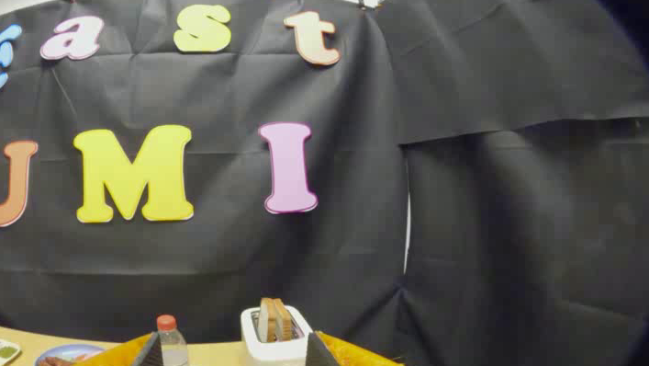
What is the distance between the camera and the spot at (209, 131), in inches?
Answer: 32.4in
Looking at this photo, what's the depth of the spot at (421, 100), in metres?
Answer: 0.946m
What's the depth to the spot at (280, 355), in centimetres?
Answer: 37.2cm
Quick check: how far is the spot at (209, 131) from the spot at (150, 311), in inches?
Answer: 25.3in
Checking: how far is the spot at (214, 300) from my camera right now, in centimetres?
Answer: 74.8cm
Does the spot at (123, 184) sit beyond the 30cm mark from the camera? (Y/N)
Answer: Y
